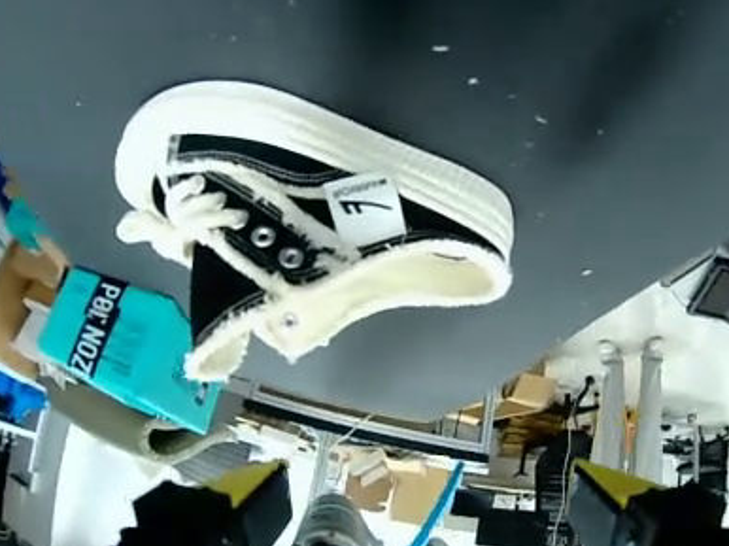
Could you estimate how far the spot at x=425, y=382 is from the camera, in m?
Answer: 0.551 meters.
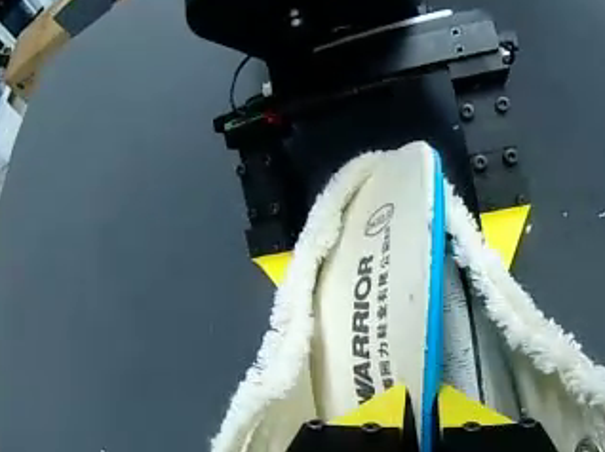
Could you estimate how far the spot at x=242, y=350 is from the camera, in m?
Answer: 0.194 meters.
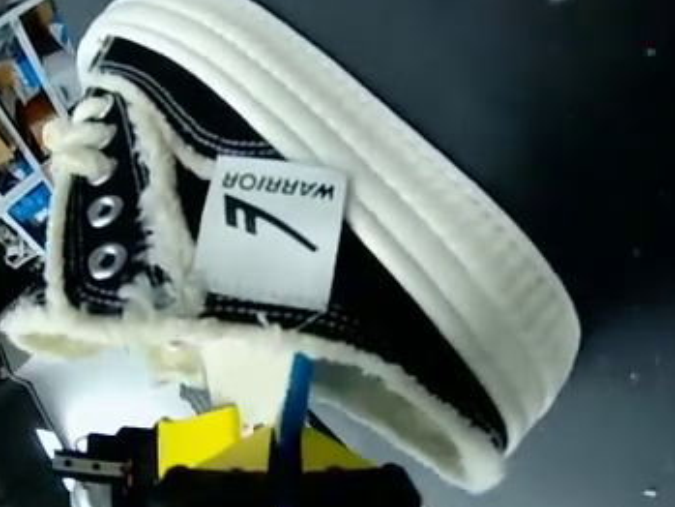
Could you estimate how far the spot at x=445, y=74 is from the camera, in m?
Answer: 0.089 meters.
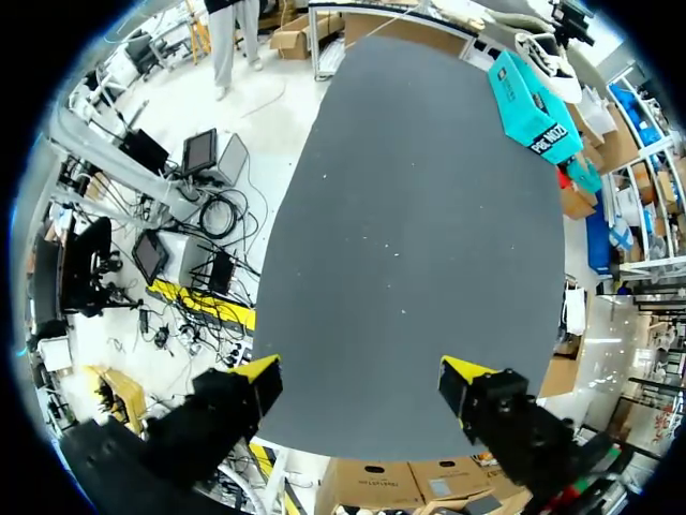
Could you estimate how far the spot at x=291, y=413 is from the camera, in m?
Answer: 0.345 meters.
